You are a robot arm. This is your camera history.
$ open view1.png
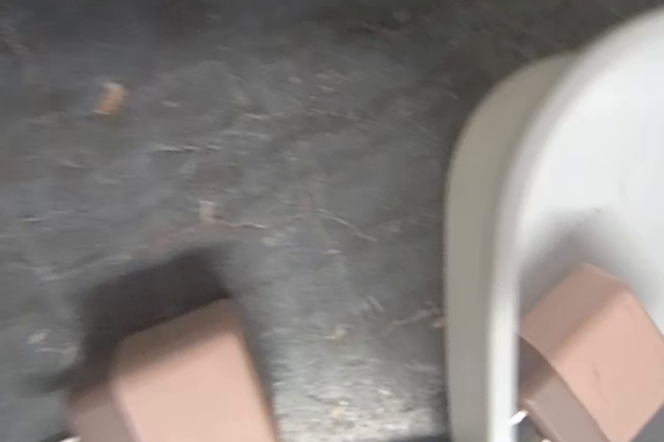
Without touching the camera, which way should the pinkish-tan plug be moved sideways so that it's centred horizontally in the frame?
left

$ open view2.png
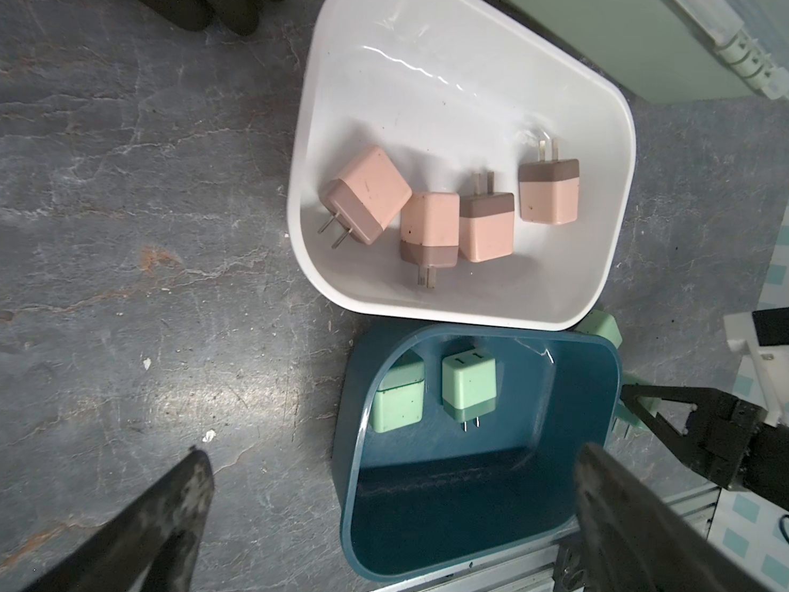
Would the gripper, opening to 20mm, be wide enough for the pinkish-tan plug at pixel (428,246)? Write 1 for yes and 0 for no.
0

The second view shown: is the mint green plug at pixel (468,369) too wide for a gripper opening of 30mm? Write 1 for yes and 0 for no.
1

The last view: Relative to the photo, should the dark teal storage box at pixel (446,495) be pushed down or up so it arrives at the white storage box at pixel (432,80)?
up

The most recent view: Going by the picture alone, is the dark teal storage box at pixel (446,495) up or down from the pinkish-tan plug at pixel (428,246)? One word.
down

